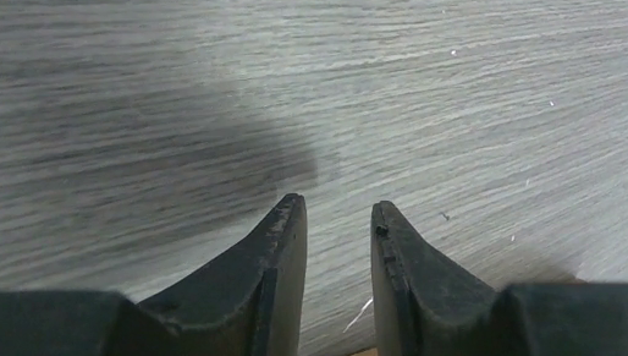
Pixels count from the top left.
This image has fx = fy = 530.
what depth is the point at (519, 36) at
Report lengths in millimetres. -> ~188 millimetres
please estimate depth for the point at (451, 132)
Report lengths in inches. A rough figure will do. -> ~7 inches
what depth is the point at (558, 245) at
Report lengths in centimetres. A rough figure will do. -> ~26 centimetres
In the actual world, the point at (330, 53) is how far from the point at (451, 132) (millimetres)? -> ~63 millimetres
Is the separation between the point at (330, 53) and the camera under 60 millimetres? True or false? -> False
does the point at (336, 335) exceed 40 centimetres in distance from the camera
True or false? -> False
